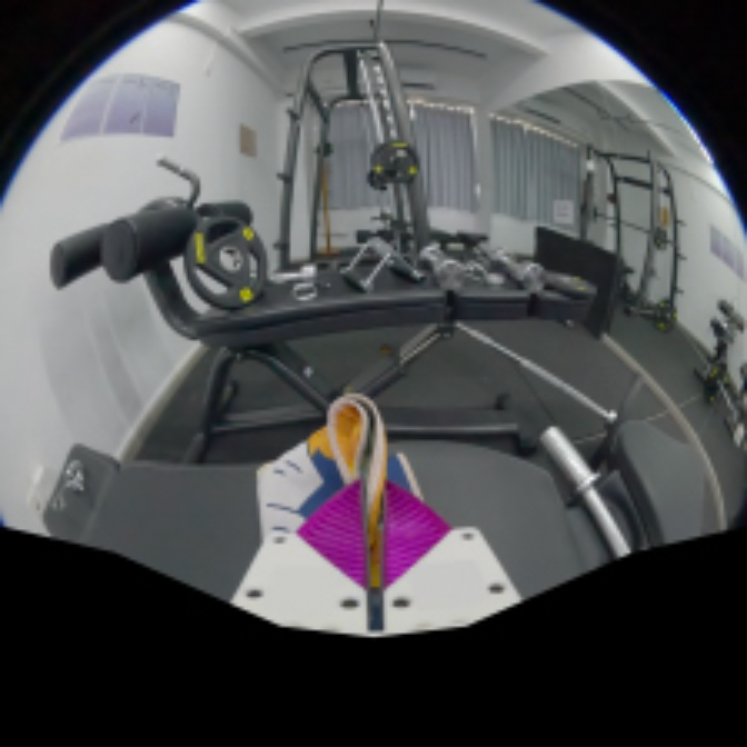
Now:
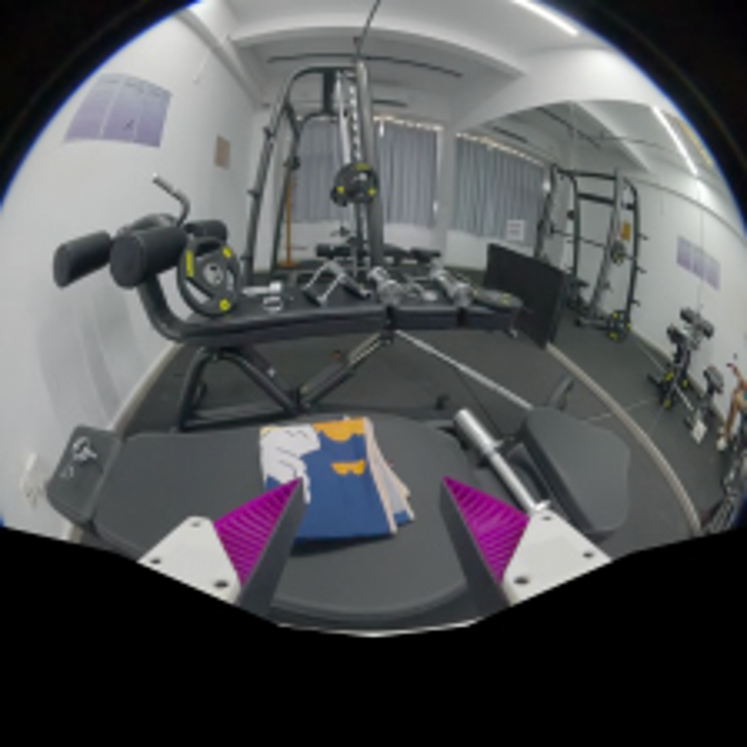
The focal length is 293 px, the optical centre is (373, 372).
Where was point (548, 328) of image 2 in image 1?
[605, 317]
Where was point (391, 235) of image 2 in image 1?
[434, 219]
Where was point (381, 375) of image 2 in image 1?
[434, 370]
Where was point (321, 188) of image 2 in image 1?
[357, 174]
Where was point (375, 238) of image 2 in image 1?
[419, 220]
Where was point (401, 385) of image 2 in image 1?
[456, 381]
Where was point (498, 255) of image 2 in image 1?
[546, 238]
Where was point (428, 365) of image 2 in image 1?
[484, 358]
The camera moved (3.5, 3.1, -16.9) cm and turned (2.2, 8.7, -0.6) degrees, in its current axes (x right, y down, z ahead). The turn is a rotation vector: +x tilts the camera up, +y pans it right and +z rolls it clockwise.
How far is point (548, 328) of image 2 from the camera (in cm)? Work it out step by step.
Match in image 1: (605, 317)
Lens distortion: too large to triangulate
Depth by eye ≈ 213.7 cm
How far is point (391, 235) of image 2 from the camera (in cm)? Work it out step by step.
Match in image 1: (434, 219)
Lens distortion: too large to triangulate
Depth by eye ≈ 440.4 cm
